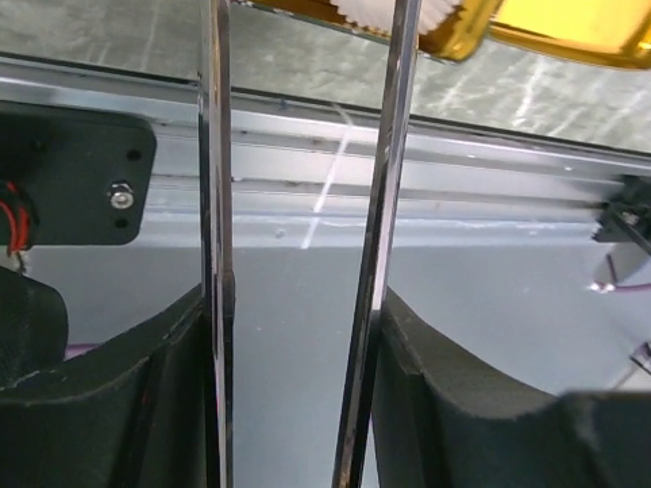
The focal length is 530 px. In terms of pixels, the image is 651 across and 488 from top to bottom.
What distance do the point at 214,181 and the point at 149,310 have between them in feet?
0.810

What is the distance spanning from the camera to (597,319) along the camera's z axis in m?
0.646

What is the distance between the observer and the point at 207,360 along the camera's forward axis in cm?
11.4

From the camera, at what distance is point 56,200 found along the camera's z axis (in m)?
0.244

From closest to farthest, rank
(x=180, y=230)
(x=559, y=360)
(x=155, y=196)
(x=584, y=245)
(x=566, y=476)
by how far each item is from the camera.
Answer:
1. (x=566, y=476)
2. (x=155, y=196)
3. (x=180, y=230)
4. (x=584, y=245)
5. (x=559, y=360)

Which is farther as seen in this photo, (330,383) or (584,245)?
(584,245)

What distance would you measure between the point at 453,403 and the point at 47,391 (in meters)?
0.050

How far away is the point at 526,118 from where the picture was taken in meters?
0.356

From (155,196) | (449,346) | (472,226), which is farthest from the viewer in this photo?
(472,226)

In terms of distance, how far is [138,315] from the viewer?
32.2 cm

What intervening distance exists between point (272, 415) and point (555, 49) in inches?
14.16

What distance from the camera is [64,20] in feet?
0.664

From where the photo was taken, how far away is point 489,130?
34.8 cm

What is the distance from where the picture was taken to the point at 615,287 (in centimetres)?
60.5

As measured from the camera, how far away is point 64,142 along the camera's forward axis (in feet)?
0.748

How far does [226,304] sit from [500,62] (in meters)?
0.254

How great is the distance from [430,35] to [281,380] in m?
0.299

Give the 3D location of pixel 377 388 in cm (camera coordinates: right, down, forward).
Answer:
(1.1, 3.0, 11.0)

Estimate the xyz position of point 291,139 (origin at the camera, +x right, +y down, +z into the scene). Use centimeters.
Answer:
(-1.9, -5.7, 28.6)

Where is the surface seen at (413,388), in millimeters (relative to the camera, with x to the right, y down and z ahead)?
(12, 20, 74)

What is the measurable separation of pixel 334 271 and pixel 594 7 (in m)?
0.234

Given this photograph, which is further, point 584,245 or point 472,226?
point 584,245

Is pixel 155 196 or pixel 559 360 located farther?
pixel 559 360
